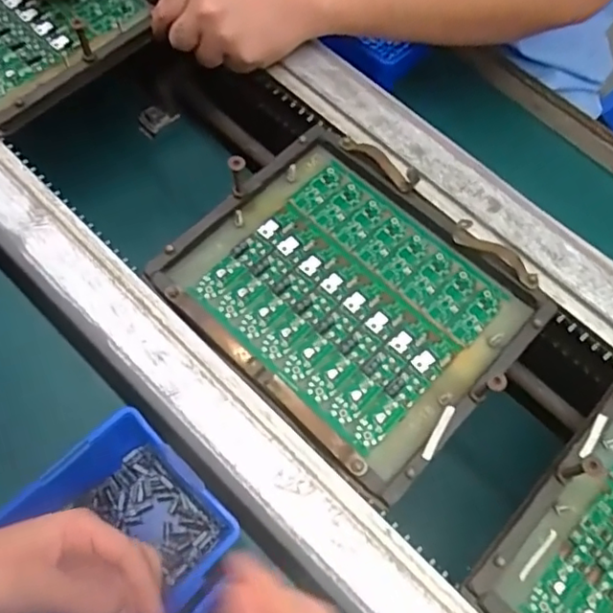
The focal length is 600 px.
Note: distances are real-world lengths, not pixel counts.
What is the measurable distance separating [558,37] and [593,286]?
37.6cm

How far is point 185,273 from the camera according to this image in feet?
1.358

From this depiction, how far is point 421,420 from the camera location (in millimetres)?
376

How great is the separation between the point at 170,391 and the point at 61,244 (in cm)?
12.9

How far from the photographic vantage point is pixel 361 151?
43.5 cm

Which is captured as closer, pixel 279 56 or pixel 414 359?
pixel 414 359

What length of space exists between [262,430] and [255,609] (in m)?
0.119

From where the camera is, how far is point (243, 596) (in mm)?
259

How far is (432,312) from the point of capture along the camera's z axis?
1.333 ft

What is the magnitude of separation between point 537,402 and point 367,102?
0.270 meters

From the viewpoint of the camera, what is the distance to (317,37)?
1.535ft

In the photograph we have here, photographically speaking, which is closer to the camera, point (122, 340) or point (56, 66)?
point (122, 340)

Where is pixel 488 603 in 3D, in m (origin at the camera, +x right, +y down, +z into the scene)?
(0.100, 0.163, 0.327)

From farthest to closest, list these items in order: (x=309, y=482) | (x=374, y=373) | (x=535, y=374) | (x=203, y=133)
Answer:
(x=203, y=133), (x=535, y=374), (x=374, y=373), (x=309, y=482)

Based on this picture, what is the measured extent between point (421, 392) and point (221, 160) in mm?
335

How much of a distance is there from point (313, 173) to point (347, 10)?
0.404 ft

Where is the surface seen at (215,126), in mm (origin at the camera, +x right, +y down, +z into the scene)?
(-82, -164, 543)

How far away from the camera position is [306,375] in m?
0.384

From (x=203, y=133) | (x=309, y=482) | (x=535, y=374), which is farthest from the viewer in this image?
(x=203, y=133)

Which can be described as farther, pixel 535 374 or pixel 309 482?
pixel 535 374

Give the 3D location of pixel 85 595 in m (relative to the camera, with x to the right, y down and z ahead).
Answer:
(-0.115, 0.150, 0.310)

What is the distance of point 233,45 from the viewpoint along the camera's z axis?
0.446 meters

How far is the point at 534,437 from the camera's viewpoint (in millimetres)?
472
